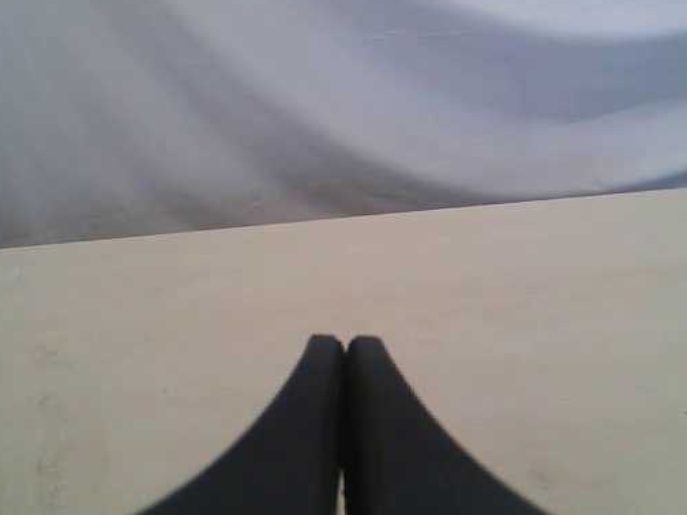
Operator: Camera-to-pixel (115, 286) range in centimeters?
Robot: about 61.0 centimeters
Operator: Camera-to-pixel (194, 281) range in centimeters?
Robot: about 60.5 centimeters
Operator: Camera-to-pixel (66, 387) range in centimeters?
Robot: about 48.7 centimeters
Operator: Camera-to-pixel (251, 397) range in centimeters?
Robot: about 45.6 centimeters
